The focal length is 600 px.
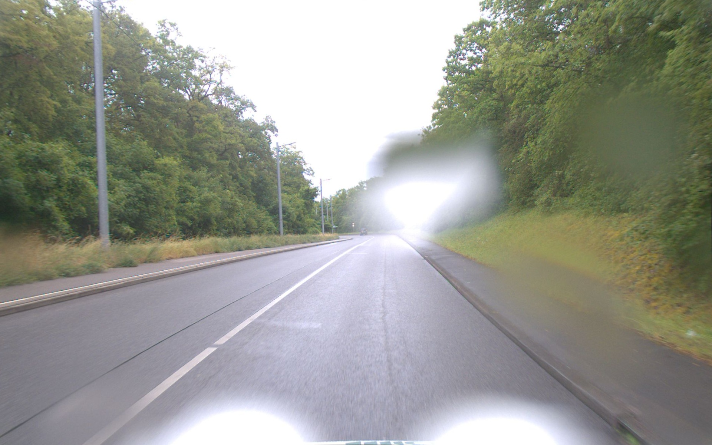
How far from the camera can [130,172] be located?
94.6 ft

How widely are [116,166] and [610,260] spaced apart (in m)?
23.5

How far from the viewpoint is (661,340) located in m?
6.83

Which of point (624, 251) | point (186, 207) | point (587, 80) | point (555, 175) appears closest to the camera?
point (624, 251)

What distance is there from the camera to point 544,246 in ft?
69.8

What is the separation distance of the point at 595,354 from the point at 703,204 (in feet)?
18.5

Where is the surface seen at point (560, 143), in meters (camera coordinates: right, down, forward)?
(9.07, -3.30, 27.40)

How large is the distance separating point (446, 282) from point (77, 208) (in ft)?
49.0

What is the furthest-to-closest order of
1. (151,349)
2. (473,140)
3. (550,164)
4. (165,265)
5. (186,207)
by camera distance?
(473,140) > (186,207) > (550,164) > (165,265) > (151,349)

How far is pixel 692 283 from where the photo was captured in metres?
10.8

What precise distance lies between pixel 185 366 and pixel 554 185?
2518 centimetres

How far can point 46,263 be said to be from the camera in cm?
1572

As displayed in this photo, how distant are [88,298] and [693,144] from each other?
1157 centimetres

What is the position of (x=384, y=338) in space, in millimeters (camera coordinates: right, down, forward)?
(296, 1493, 7871)

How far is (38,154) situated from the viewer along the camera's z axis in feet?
69.9

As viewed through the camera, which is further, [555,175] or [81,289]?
[555,175]

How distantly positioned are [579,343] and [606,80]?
16385 mm

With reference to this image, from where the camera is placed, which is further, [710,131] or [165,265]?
[165,265]

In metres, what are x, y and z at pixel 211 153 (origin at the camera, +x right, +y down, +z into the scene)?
(-13.48, -5.58, 53.58)

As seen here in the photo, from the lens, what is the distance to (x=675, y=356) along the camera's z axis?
605 cm

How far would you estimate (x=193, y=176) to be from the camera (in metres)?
42.2

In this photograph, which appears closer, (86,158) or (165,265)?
(165,265)

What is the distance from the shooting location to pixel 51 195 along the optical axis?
2140cm
